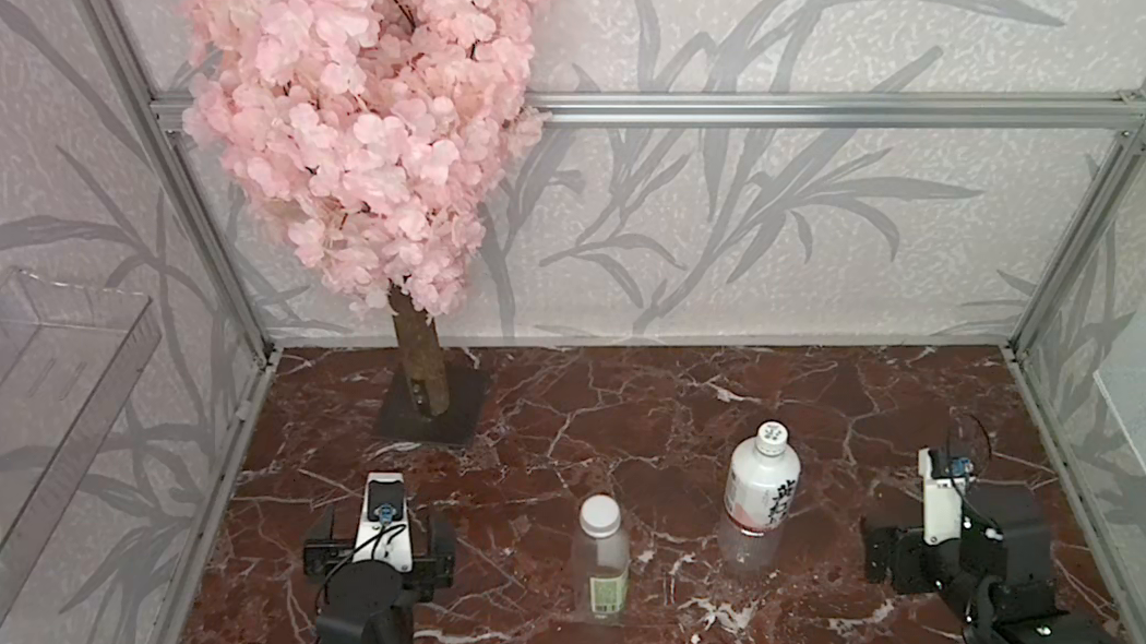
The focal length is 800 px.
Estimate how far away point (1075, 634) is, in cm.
60.5
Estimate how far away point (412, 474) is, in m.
1.081
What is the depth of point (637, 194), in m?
1.082
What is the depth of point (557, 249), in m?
1.144
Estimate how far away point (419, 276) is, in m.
0.860
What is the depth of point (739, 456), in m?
0.878
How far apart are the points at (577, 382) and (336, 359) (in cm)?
37.3
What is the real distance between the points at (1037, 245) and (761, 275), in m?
0.391
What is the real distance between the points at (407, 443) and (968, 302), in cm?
86.3
